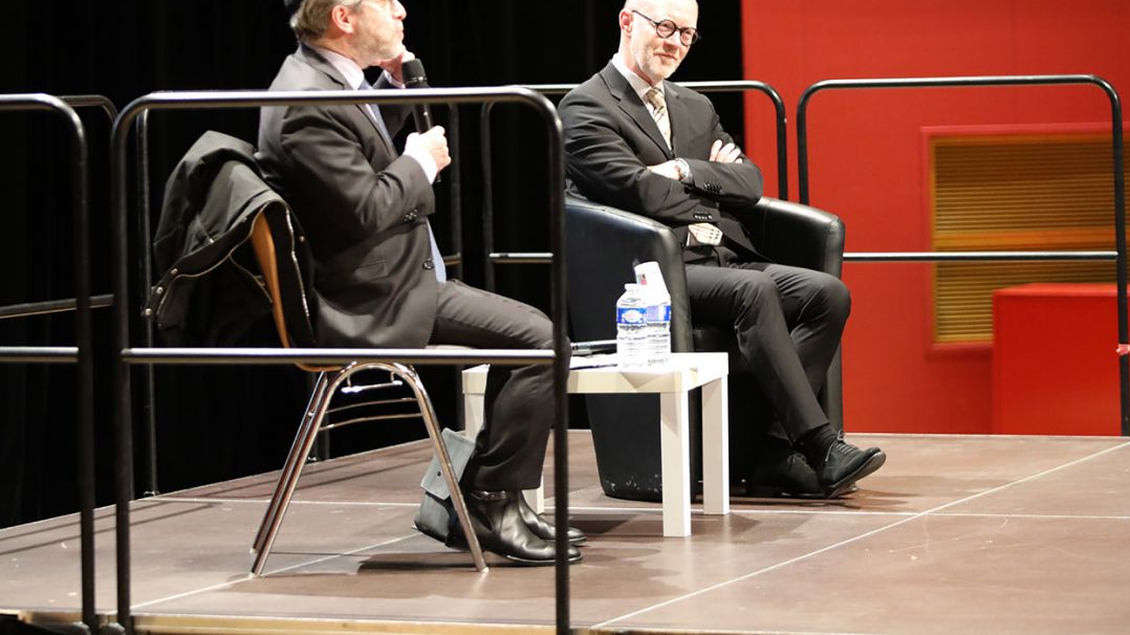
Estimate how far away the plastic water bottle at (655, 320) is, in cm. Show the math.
Opposite edges: (649, 261), (663, 366)
Physical span: about 20.1 cm
Span in pixels = sqrt((663 - 649)^2 + (366 - 261)^2) = 106 px
Focal length: about 3860 px
Depth = focal length * physical span / span in pixels = 3860 * 20.1 / 106 = 731.9 cm
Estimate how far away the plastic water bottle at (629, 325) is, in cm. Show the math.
Opposite edges: (631, 283), (631, 369)
Physical span: about 16.3 cm
Span in pixels = 369 - 283 = 86 px
Depth = focal length * physical span / span in pixels = 3860 * 16.3 / 86 = 731.6 cm
